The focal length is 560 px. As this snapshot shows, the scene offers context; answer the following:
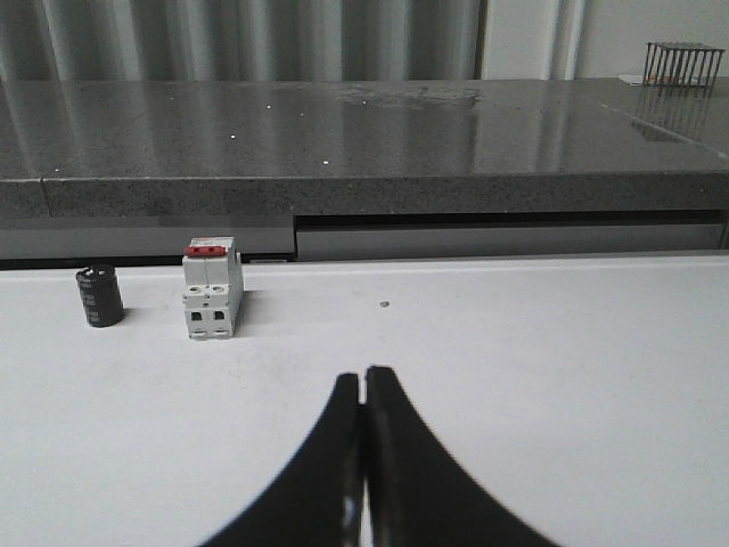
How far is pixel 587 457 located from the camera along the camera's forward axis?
348 millimetres

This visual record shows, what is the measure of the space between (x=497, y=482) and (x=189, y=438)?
0.635ft

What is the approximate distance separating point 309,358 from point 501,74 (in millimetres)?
812

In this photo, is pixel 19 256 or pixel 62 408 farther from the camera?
pixel 19 256

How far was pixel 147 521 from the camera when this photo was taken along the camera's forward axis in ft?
1.008

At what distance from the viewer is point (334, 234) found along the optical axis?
586 mm

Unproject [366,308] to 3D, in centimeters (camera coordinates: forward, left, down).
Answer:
(50.8, -0.5, 4.3)

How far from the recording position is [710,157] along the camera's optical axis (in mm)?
594

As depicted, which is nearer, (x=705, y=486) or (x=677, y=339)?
(x=705, y=486)

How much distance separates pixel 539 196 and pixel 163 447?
1.311 ft

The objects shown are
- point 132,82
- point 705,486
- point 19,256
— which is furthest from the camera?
point 132,82

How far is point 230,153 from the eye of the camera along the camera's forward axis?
61.3cm

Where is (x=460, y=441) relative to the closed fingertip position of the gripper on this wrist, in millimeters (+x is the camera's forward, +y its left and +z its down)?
(244, -61, 84)

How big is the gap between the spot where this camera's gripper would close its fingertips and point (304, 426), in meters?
0.271

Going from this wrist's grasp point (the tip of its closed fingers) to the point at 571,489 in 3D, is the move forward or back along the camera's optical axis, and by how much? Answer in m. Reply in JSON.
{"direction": "forward", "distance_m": 0.210}

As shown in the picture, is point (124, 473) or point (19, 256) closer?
point (124, 473)

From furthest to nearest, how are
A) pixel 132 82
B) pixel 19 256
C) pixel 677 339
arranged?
pixel 132 82, pixel 19 256, pixel 677 339

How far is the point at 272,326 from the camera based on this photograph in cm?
48.1

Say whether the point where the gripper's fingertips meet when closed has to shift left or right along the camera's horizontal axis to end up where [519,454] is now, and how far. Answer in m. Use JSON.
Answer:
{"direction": "right", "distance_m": 0.096}

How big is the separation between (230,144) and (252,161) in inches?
2.81

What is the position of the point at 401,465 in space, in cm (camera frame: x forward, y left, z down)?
(7.8, -0.6, 2.8)

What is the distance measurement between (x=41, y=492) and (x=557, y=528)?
0.289m

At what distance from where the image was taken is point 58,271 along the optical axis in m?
0.566

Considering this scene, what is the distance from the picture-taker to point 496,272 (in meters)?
0.571

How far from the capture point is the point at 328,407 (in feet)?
0.316

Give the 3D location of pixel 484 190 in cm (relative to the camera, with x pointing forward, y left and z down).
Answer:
(54.6, -12.0, -6.7)

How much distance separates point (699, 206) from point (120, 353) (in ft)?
1.818
